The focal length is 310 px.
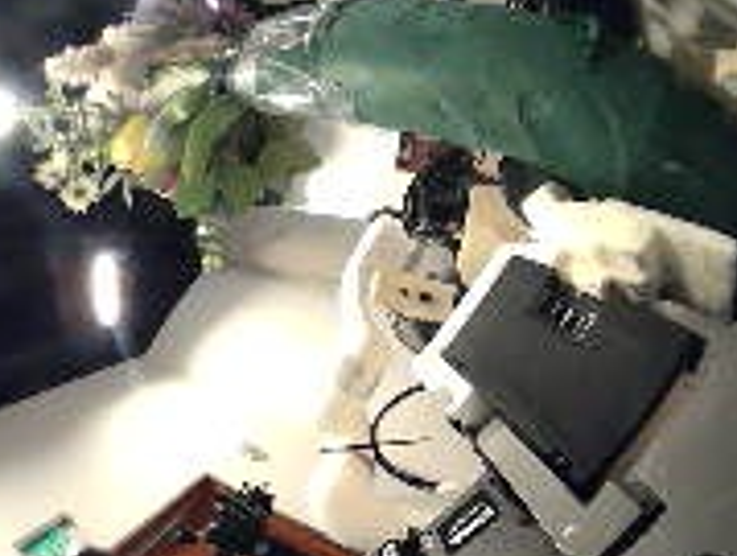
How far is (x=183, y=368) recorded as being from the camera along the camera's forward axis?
2384mm

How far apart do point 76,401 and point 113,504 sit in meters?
1.011

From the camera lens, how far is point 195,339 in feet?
8.609

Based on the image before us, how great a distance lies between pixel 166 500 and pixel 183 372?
1.298 meters

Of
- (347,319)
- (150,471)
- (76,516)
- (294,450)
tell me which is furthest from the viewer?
(294,450)

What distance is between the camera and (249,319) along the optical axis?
283.4 centimetres

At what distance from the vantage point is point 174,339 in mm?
2612

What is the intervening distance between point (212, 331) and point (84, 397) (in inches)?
51.60

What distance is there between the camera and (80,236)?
1928 millimetres

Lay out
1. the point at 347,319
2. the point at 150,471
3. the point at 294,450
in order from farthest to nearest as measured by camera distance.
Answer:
the point at 294,450, the point at 150,471, the point at 347,319

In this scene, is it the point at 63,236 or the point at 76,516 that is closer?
the point at 76,516

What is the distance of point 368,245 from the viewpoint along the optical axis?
0.437 metres

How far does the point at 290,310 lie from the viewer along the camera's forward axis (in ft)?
9.576

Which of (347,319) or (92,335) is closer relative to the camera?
(347,319)

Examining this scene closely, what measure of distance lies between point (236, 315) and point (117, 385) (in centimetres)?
130.3

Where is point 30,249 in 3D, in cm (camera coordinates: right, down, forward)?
(-242.5, -38.3, 149.0)

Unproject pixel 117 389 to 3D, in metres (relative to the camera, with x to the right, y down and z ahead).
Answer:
(-1.973, 0.812, 1.850)

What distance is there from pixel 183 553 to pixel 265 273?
273.6 centimetres

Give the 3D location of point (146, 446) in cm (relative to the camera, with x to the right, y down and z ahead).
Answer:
(-143.5, 106.8, 149.9)

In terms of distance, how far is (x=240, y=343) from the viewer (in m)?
2.609

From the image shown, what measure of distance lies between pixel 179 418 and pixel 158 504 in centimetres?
75.4

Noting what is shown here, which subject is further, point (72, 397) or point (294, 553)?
point (72, 397)

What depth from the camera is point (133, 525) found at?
99.6 centimetres
